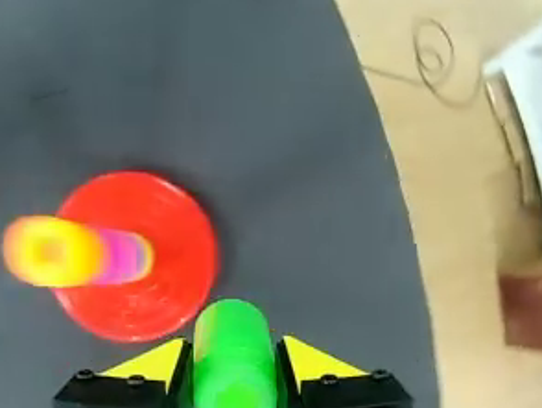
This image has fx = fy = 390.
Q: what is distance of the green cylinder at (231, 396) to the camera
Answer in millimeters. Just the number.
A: 111
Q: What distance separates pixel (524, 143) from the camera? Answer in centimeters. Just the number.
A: 150.7
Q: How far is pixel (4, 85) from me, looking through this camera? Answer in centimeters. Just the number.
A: 36.8
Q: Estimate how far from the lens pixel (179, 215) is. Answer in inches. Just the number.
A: 14.8
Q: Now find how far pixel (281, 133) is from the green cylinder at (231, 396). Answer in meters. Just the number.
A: 0.354
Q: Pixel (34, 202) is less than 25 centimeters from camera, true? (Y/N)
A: N.
